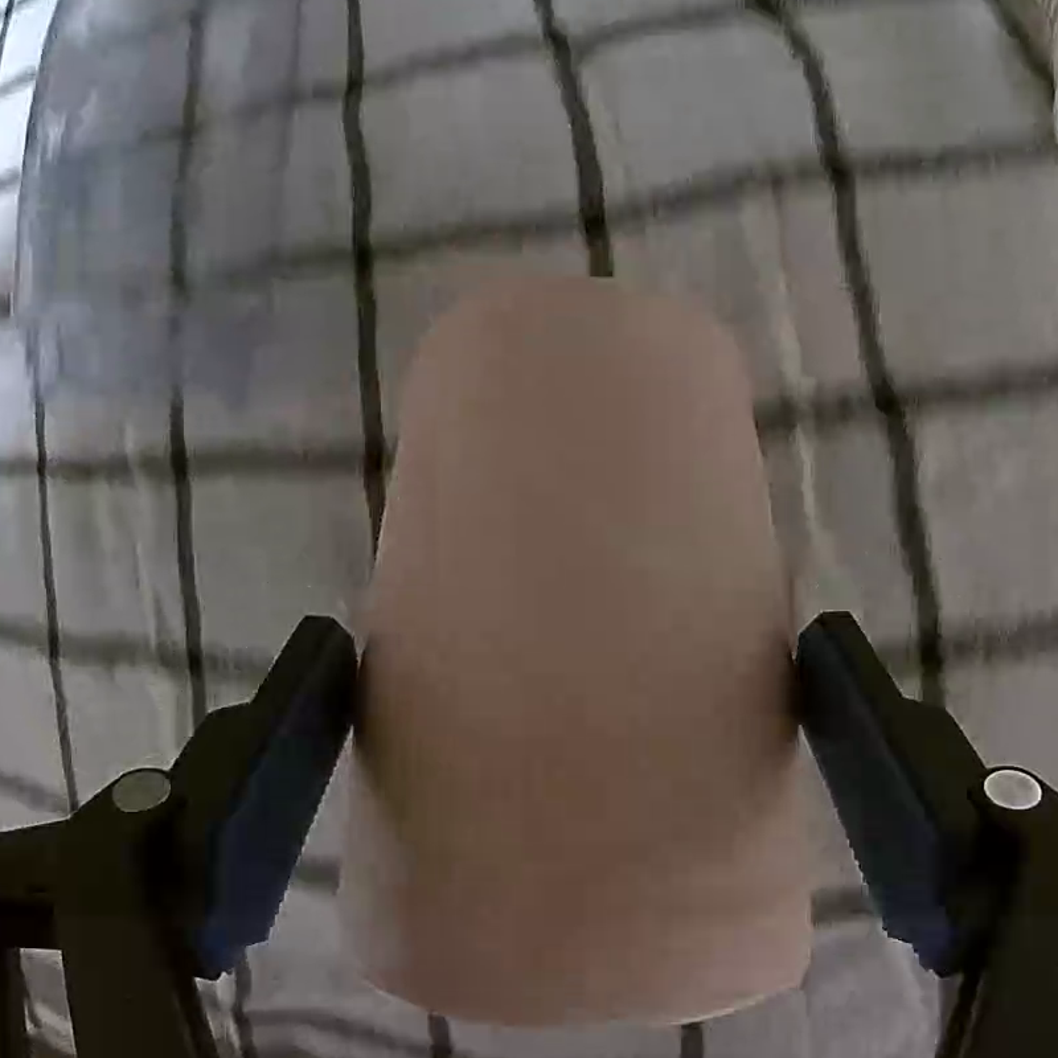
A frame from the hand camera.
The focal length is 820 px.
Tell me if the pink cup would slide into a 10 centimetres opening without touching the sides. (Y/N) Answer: Y
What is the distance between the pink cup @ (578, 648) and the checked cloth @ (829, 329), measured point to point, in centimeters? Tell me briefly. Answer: About 10.0 centimetres apart.
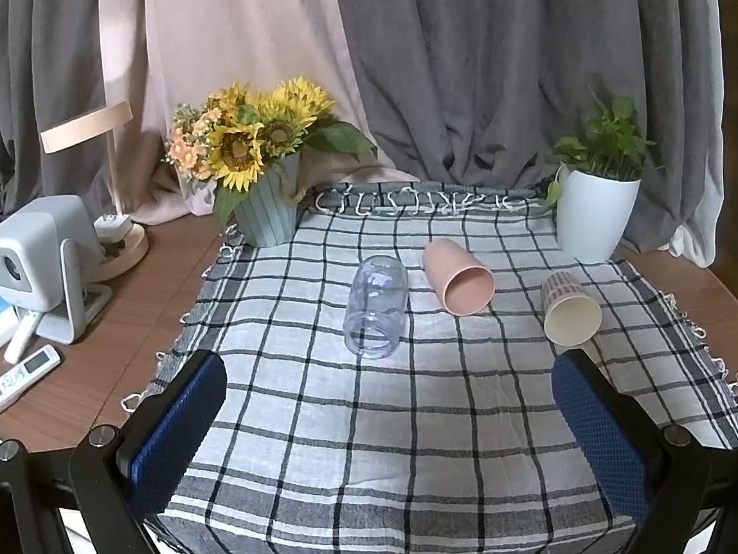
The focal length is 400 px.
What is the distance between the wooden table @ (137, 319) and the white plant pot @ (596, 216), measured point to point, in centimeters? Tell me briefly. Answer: About 72.3 centimetres apart.
